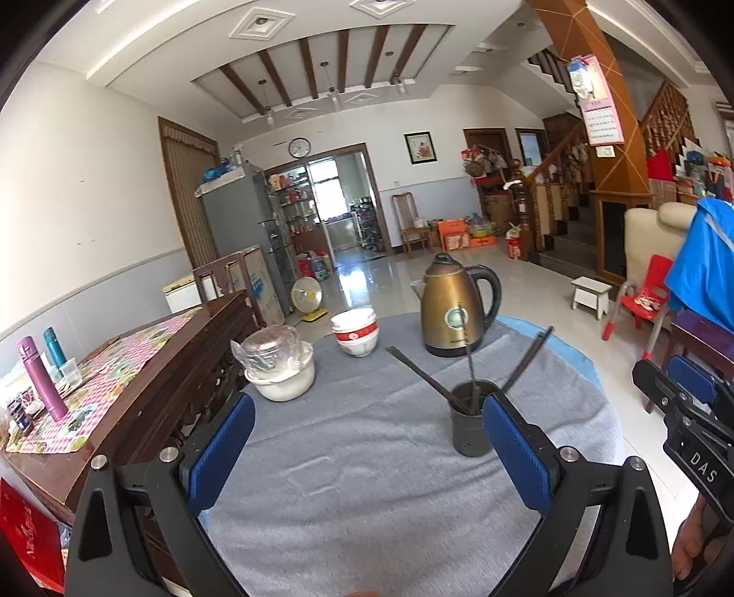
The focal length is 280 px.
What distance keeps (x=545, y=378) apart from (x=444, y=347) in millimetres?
248

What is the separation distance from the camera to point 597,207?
1530 mm

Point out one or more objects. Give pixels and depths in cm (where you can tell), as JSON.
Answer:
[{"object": "dark wooden sideboard", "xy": [152, 395], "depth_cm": 43.1}, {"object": "wrapped glass lid", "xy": [280, 368]}, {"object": "dark grey utensil holder", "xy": [470, 425], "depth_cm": 34.9}, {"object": "bronze electric kettle", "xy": [454, 312], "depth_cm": 60.6}]

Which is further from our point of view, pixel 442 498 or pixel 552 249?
pixel 552 249

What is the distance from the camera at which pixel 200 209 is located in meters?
2.53

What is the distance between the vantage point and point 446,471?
36.9cm

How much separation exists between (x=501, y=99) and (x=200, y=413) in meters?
6.26

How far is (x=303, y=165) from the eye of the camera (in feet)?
13.55

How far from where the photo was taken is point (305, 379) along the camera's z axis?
642 mm

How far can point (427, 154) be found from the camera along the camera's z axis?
4228 millimetres

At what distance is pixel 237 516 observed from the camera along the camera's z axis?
1.130 feet

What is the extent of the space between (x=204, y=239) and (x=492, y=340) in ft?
9.48

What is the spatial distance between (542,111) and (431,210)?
340.1cm

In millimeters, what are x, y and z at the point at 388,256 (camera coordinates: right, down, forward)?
(394, -1022, 4790)

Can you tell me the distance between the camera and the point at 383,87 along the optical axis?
316.5 centimetres

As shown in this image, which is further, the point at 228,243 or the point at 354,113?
the point at 354,113

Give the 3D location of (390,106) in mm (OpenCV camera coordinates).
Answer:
(420, -3567, 3832)

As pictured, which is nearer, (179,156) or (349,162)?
(179,156)
